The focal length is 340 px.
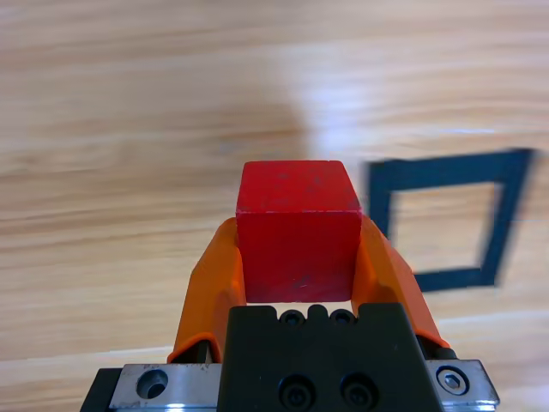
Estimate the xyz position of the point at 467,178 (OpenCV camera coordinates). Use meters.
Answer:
(0.115, -0.018, 0.199)

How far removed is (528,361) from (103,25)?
0.382 meters

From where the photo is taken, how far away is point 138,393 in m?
0.073

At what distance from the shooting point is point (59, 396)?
0.872 feet

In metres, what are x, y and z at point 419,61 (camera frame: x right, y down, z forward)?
(0.073, -0.074, 0.168)

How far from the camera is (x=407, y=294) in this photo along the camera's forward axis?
94mm

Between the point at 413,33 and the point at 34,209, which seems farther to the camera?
the point at 34,209

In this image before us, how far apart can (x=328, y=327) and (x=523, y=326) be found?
0.876 feet

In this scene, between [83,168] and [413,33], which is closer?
[413,33]

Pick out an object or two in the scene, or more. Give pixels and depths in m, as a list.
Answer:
- rectangle [446, 219]: 0.211 m
- red cube [298, 230]: 0.111 m

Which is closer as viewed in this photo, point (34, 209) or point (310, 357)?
point (310, 357)

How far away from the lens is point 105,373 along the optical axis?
7.7cm

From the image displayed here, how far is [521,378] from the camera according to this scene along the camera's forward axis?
0.288 metres

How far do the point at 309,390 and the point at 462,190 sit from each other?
0.594ft

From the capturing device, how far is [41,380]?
25.7 cm

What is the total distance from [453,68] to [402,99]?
0.029 m

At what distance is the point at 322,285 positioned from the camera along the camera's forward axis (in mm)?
124

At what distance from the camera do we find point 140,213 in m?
0.198
